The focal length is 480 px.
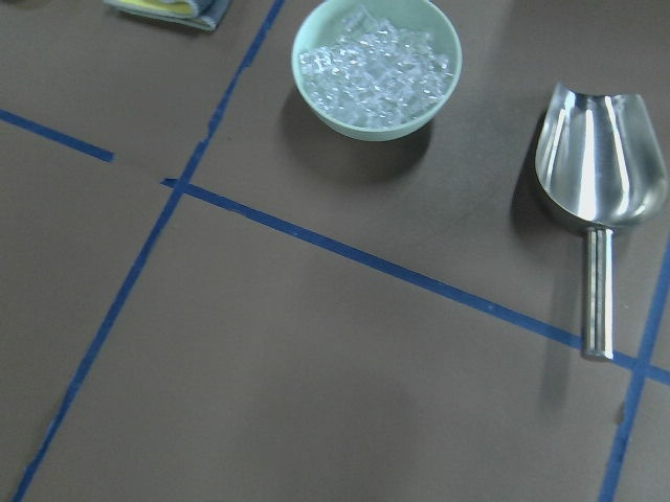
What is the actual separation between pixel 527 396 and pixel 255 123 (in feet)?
1.06

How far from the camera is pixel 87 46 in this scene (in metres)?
0.47

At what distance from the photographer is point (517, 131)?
42.3cm

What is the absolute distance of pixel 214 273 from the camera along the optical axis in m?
0.41

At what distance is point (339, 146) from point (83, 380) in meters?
0.29

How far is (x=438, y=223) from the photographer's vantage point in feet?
1.33

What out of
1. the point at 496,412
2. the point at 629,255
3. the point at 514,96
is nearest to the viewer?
the point at 496,412

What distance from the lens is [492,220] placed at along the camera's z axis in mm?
404

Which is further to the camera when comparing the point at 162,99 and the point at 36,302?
the point at 162,99

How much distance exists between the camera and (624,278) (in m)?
0.39

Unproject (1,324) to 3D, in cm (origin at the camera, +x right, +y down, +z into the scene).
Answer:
(-28.3, 6.4, 40.8)

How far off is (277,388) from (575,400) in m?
0.23

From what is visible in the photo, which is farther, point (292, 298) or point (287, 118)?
point (287, 118)

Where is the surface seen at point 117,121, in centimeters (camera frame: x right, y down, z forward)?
(-20.4, -11.9, 45.1)

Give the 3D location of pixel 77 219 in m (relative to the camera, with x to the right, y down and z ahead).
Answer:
(-0.229, -0.027, 0.428)

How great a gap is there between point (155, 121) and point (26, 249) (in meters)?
0.16

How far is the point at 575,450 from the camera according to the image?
0.35m

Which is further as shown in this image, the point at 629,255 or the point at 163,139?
the point at 163,139

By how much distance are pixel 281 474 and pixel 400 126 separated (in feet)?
0.92

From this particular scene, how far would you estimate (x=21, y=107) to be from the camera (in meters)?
0.46

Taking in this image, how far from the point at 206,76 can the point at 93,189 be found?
0.15 m

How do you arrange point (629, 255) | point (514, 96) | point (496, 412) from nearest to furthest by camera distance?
point (496, 412)
point (629, 255)
point (514, 96)

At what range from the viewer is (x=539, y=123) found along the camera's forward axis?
16.69 inches
